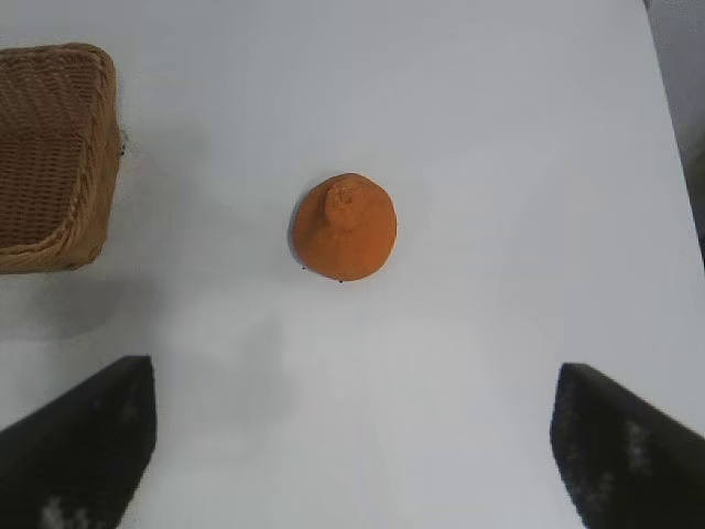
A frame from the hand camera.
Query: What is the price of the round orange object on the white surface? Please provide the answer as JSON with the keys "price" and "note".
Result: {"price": null, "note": "The price cannot be determined from the photo."}
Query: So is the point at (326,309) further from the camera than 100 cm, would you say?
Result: nope
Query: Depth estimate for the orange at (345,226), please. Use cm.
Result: It's 37.1 cm away.
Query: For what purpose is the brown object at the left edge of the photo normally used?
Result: It is normally used for holding, storing or carrying items.
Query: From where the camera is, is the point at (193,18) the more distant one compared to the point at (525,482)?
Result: yep
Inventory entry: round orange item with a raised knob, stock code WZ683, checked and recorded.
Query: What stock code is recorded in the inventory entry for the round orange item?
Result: Stock code WZ683
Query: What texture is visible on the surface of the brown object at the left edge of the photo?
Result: The brown object has a woven, wicker-like texture.
